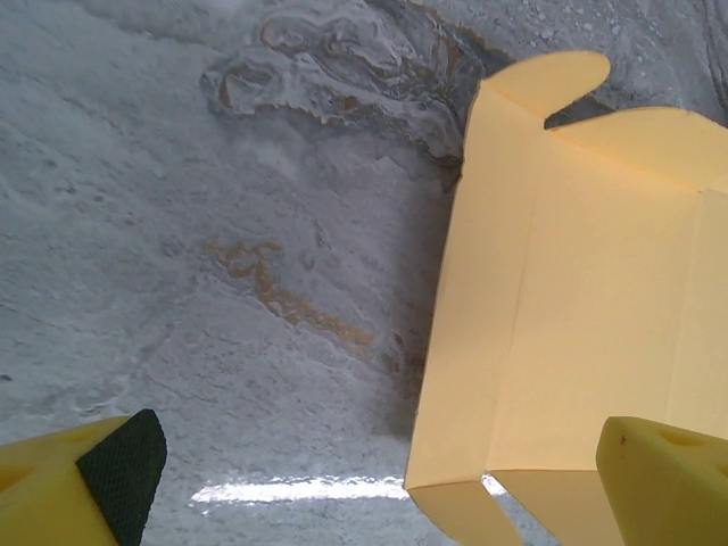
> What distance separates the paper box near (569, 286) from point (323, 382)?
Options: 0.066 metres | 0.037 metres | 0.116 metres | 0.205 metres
0.116 metres
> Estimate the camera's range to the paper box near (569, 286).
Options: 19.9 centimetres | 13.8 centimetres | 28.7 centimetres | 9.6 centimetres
19.9 centimetres
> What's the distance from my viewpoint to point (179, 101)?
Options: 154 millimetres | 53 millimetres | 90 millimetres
154 millimetres
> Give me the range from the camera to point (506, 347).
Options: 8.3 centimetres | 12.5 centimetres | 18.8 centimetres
18.8 centimetres
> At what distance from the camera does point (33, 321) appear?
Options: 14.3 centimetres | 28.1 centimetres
14.3 centimetres
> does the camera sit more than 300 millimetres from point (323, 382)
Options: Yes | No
No
